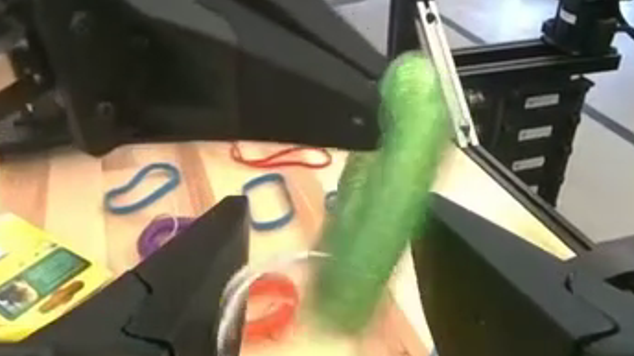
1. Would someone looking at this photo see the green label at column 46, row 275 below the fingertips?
yes
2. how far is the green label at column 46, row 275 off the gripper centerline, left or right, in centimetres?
16.6 to the left
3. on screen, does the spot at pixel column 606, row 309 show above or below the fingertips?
below
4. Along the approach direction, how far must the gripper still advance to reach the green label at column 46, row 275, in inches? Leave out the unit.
9.3
